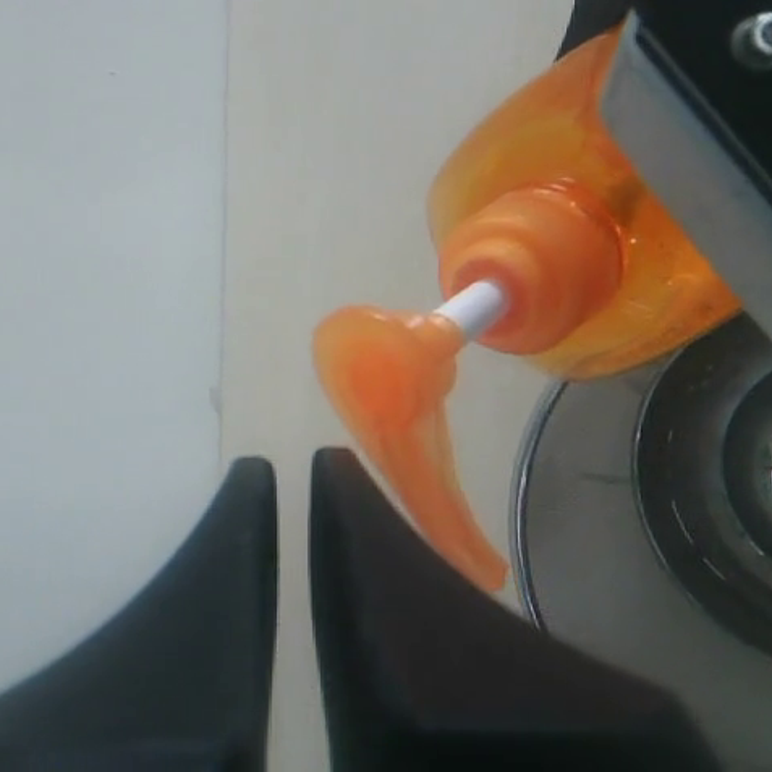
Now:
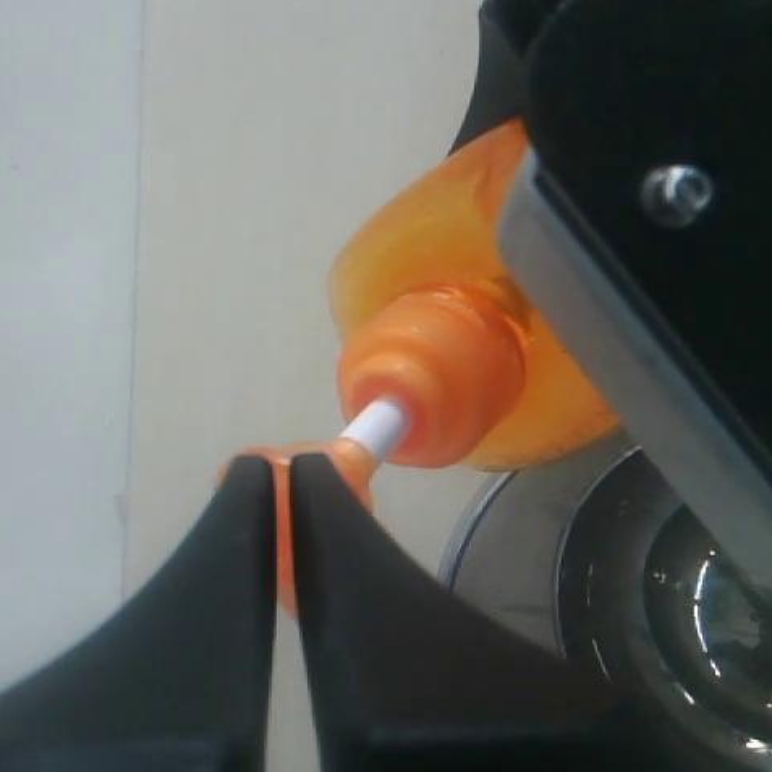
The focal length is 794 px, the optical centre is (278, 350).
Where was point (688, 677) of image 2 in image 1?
[761, 532]
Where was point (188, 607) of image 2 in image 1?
on the gripper
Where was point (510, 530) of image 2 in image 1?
[592, 400]
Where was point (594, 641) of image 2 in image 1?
[672, 501]
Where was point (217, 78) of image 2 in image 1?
out of view
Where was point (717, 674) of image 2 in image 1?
out of view
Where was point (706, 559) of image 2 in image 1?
out of view
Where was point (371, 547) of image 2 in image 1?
on the gripper
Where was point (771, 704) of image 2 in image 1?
out of view
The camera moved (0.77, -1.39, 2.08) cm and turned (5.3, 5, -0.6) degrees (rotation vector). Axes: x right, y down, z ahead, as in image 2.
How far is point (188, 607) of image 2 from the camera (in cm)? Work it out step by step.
Same point in image 1: it moves with the camera, so can't triangulate
Depth: about 7.7 cm
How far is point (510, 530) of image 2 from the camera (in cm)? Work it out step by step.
Same point in image 1: (592, 400)
Lens distortion: small
Corrected for the turn = (592, 400) rotated by (-5.3, -5, 0.6) degrees = (516, 475)
Disparity in y = 475 - 530 = -55 px
Pixels from centre = 475 - 350 = 125 px
Depth = (focal length * move down - pixels from centre * move ahead) / disparity = (794 * (-1.39) - 125 * 2.08) / (-55) = (-1103.66 - 260) / (-55) = -1363.66 / (-55) = 24.8 cm
